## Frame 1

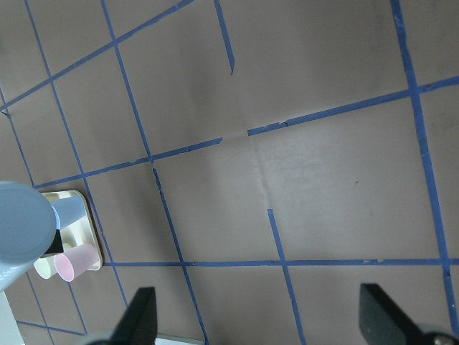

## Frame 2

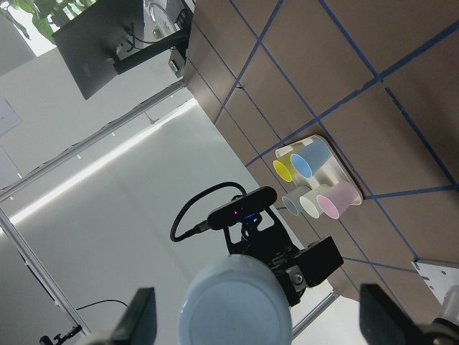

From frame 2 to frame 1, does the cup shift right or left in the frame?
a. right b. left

b. left

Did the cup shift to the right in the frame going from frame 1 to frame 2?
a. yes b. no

a. yes

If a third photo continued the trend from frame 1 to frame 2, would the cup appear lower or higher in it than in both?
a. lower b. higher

b. higher

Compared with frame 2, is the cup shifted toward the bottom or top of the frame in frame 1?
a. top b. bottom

b. bottom

